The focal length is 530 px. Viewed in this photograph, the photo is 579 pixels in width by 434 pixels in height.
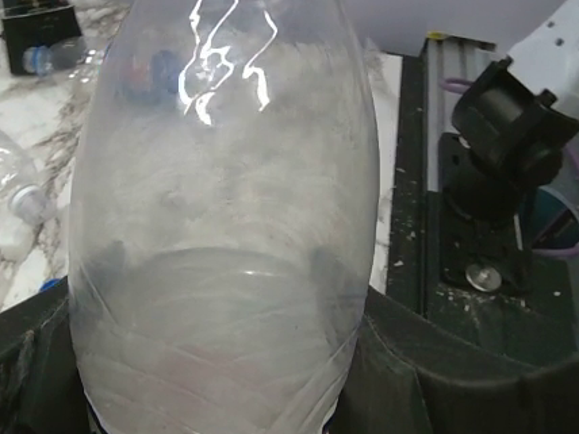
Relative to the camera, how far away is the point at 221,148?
0.073 metres

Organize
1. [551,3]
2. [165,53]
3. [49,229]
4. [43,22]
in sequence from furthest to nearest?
[551,3], [43,22], [49,229], [165,53]

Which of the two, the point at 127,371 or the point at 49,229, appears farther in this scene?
the point at 49,229

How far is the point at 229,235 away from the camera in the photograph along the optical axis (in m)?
0.076

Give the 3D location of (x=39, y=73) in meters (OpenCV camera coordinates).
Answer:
(-0.280, -0.161, 0.565)

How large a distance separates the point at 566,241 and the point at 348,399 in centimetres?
49.3

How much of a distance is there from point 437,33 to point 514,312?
0.420 m

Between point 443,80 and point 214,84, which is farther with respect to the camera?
point 443,80

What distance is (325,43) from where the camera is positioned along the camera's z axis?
0.078 m

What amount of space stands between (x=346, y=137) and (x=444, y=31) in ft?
2.332

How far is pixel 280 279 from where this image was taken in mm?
80

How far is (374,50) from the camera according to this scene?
71.6 centimetres

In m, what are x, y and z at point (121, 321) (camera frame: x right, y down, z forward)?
(-0.026, 0.016, 0.080)

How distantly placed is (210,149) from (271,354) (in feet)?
0.109

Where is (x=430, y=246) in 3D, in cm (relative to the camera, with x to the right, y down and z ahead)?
(13.0, 2.7, 50.5)

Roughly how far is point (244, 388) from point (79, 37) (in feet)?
1.939

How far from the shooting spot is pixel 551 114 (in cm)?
40.4

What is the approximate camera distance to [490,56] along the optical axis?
724 mm

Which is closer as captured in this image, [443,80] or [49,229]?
[49,229]

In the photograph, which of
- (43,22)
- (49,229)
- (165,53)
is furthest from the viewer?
(43,22)

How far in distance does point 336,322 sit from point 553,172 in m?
0.416

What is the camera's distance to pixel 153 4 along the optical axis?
0.074 meters

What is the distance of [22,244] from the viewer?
0.440 metres
